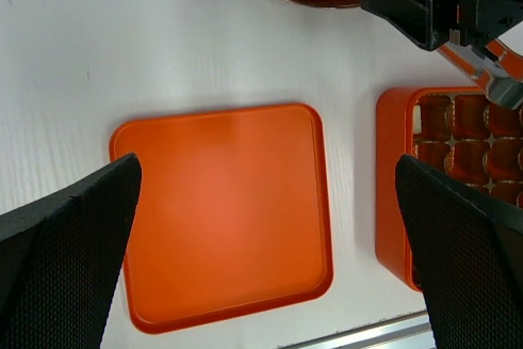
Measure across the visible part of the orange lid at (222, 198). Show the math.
Physical span ≈ 18.7 cm
Opposite edges: (213, 112), (236, 316)
Apparent span = sqrt((236 - 213)^2 + (316 - 112)^2) = 205 px
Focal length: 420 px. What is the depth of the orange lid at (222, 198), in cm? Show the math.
Depth = focal length * physical span / apparent span = 420 * 18.7 / 205 = 38.3 cm
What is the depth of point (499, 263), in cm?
8.3
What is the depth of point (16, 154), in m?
0.327
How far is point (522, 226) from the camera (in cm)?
8.4
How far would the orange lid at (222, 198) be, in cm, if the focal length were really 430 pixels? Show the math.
Depth = focal length * physical span / apparent span = 430 * 18.7 / 205 = 39.2 cm
